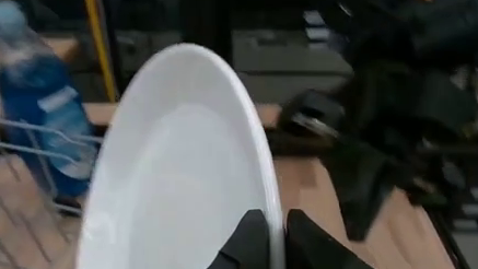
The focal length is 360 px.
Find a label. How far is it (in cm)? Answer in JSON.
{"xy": [66, 119], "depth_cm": 47.3}
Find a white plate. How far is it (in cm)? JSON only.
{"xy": [184, 174], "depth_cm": 16.5}
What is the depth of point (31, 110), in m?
0.447
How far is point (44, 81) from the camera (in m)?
0.444
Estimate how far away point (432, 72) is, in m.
0.296
